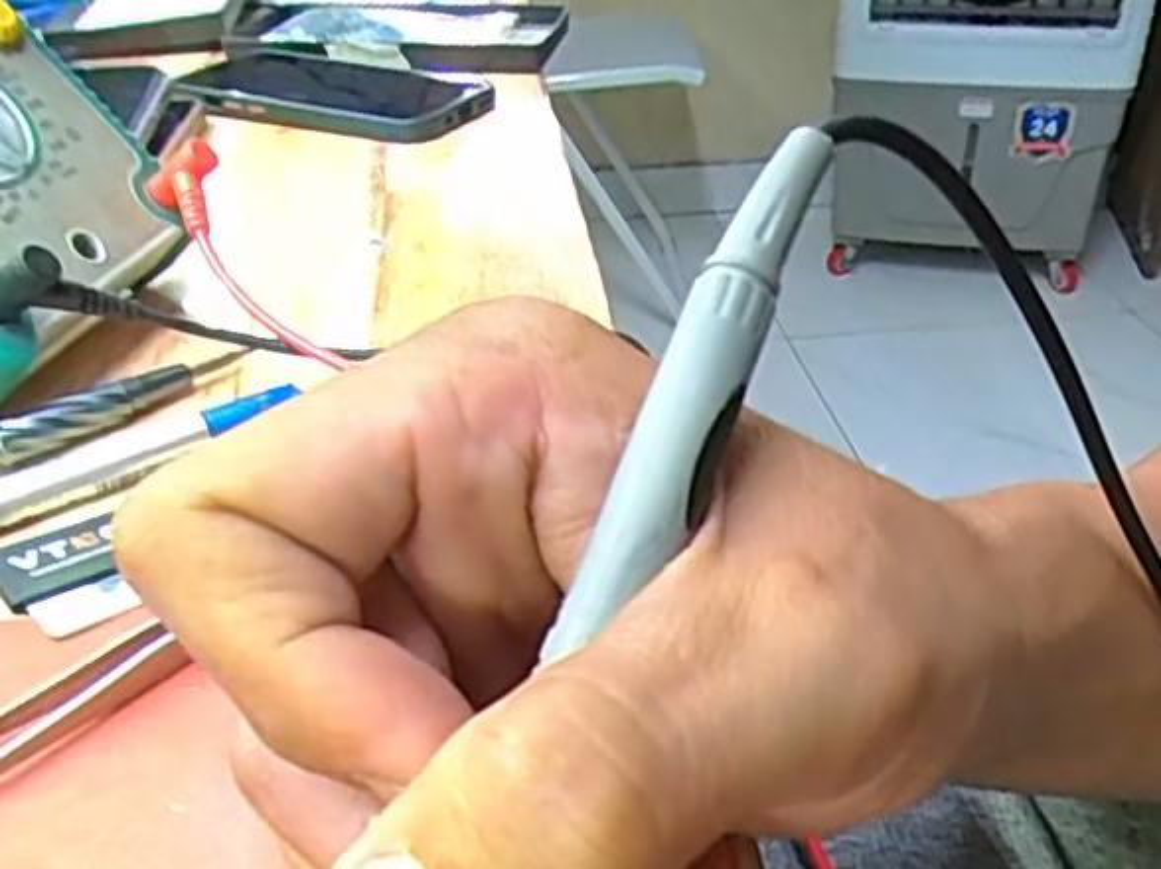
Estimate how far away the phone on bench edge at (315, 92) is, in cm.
55.5
